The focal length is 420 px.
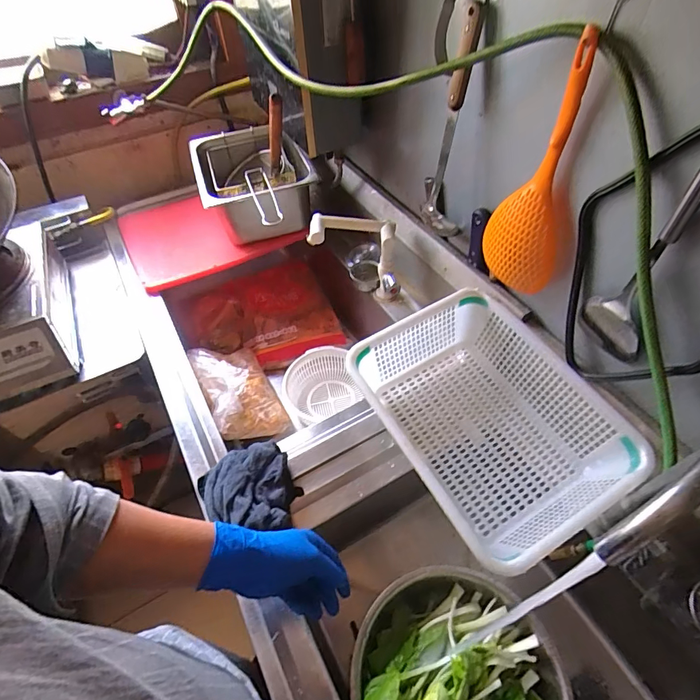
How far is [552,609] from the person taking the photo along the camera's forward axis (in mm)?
708

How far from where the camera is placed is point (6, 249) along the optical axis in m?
0.819

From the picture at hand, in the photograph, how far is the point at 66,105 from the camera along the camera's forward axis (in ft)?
3.411

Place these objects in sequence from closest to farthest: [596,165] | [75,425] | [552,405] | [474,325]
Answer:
[596,165] < [552,405] < [474,325] < [75,425]

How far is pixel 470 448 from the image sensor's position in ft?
2.278

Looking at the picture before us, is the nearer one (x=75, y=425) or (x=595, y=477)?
(x=595, y=477)

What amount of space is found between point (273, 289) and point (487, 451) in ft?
2.274

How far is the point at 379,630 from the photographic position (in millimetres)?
647

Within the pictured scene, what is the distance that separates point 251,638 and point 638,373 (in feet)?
2.006

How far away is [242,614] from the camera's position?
540 millimetres

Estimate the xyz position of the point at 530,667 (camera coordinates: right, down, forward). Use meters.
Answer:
(0.267, 0.469, 0.613)

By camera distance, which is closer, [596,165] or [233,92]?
[596,165]

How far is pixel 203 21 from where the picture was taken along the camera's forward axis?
942 mm

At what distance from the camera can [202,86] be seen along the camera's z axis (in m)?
1.104

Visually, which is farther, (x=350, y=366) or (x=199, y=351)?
(x=199, y=351)

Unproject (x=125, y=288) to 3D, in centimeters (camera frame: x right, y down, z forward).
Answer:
(-52.8, -14.4, 97.9)

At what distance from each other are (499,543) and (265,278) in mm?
840

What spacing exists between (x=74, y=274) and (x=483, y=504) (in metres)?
1.015

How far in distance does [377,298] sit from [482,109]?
42.5 cm

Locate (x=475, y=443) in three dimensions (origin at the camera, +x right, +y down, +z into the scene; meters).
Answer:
(0.211, 0.156, 0.698)

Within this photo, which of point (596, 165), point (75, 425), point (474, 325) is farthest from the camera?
point (75, 425)

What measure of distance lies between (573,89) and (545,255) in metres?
0.202

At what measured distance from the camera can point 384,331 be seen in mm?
691
